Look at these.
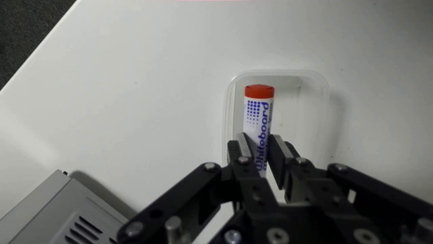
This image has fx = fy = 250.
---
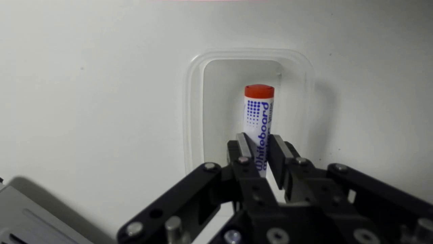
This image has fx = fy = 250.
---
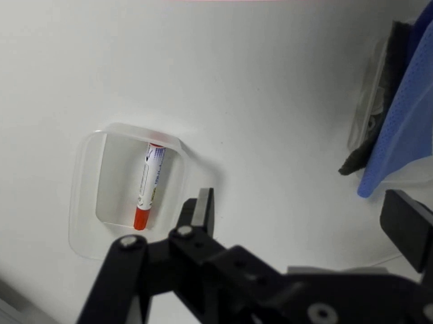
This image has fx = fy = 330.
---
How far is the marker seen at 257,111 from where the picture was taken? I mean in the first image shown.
Roughly 6 in
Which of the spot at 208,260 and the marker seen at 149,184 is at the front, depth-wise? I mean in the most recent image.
The spot at 208,260
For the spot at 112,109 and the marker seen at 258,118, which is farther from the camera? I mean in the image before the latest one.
The spot at 112,109
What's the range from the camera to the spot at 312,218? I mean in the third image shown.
Roughly 18 in
